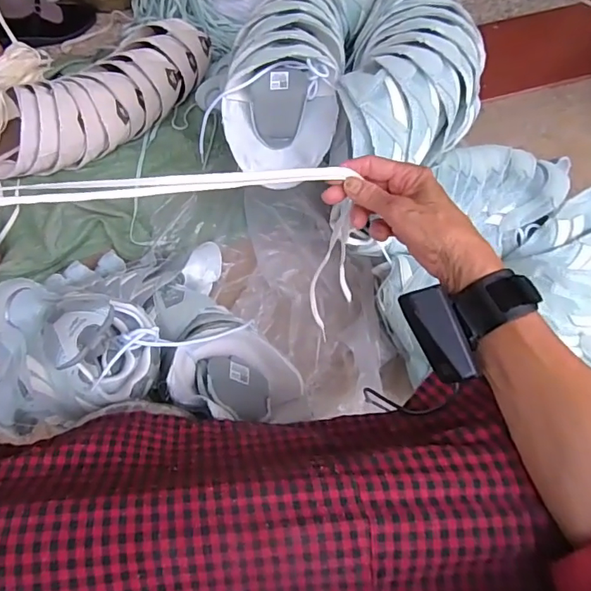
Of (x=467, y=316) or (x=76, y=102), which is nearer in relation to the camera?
(x=467, y=316)

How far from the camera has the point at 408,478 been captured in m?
0.362

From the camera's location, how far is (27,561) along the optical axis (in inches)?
11.64

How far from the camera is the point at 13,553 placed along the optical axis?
29.5 cm

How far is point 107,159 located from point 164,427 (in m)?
0.570

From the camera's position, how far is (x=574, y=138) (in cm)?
93.7

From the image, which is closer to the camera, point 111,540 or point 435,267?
point 111,540

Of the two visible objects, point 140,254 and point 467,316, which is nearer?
point 467,316

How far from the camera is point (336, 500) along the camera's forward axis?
34.5cm

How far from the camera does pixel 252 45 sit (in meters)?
0.622

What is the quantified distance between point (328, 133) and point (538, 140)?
48.0 cm

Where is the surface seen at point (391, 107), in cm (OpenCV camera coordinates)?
(11.5, -23.4, 57.4)

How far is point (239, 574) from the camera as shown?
32.2 centimetres

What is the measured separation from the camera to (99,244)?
770mm

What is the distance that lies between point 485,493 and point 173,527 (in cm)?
20.8

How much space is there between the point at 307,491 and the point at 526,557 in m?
0.142

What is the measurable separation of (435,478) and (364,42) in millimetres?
567

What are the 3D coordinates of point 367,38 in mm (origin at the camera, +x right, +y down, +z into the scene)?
(102, -369, 646)

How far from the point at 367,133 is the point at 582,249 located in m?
0.353

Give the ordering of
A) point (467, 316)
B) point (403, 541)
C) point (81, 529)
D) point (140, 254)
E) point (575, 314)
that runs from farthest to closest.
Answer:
point (140, 254), point (575, 314), point (467, 316), point (403, 541), point (81, 529)

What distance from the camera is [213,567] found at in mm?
318

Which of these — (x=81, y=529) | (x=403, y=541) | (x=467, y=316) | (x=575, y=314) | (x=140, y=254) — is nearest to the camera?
(x=81, y=529)

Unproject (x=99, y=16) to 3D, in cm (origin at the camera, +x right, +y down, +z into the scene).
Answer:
(-45.9, -65.8, 97.0)
